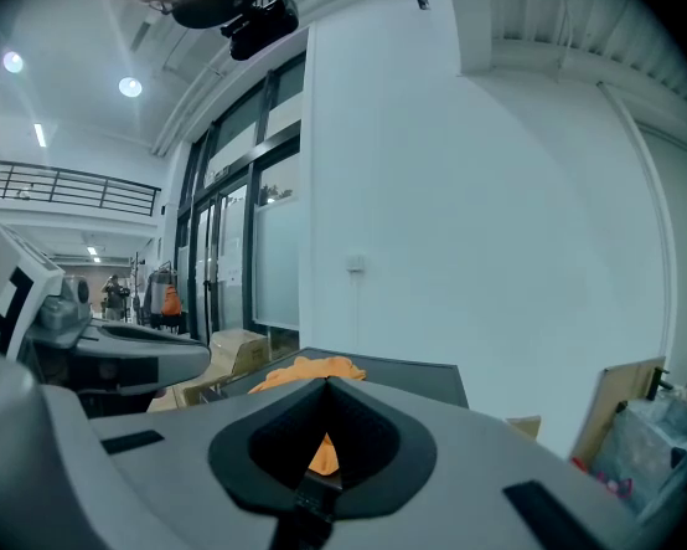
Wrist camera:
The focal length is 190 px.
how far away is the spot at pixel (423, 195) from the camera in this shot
About 0.861 m from the camera.
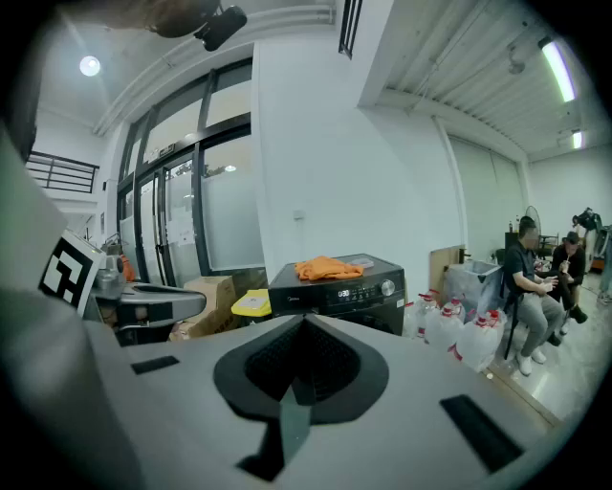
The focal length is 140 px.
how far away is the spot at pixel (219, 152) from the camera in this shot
About 1.622 m from the camera.
